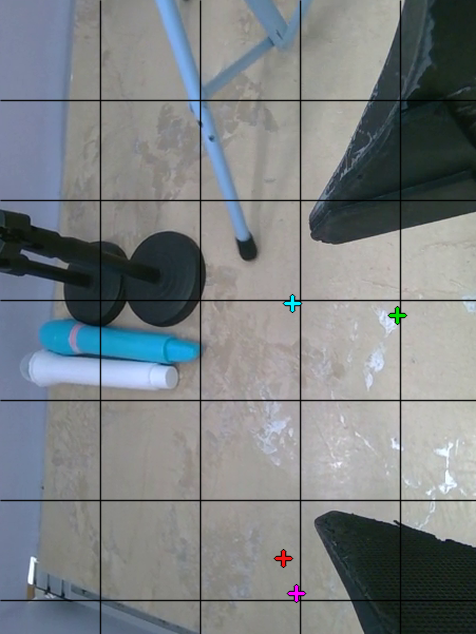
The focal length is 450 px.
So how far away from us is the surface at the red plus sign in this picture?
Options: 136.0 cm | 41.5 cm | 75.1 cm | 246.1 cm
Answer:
41.5 cm
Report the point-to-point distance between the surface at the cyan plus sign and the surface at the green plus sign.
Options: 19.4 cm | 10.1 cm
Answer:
10.1 cm
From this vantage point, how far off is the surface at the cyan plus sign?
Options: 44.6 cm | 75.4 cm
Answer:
44.6 cm
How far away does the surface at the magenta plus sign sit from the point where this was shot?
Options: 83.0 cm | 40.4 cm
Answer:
40.4 cm
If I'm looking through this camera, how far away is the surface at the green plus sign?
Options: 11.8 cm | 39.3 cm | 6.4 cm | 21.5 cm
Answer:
39.3 cm
